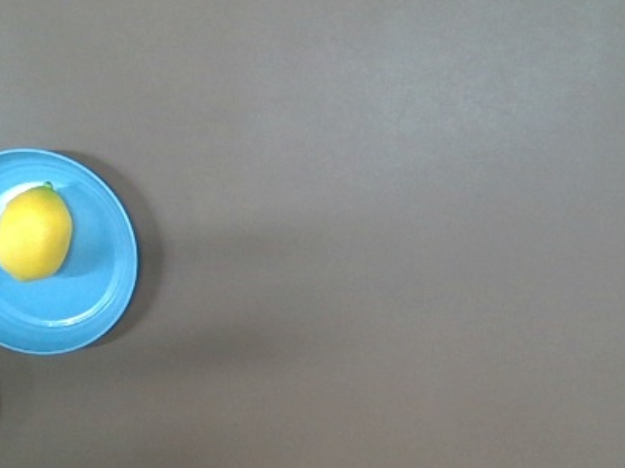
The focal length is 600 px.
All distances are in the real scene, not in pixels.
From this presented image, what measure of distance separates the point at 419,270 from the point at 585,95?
221 mm

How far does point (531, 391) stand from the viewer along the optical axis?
1.950 ft

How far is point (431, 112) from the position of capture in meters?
0.567

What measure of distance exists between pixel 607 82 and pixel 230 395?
0.472m

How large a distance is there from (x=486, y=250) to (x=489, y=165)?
0.267 feet

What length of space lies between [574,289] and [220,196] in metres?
0.357

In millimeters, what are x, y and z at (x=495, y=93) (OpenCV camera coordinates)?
(169, -129, 562)

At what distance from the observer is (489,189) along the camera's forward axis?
0.573 m

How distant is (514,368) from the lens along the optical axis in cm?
59.3

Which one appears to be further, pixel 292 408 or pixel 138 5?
pixel 292 408

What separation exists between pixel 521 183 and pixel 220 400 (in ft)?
1.209

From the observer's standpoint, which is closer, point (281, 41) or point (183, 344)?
point (281, 41)

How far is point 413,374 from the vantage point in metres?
0.598

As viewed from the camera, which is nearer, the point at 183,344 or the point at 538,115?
the point at 538,115

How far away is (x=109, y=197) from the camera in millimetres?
580

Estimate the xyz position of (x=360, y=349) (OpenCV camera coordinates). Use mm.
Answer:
(49, 117, 598)

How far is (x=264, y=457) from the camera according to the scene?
616mm

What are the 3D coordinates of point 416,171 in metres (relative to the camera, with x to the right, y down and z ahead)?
(0.099, -0.059, 0.575)

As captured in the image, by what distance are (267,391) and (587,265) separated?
0.341 m

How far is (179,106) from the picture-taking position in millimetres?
578

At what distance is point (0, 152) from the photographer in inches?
23.01
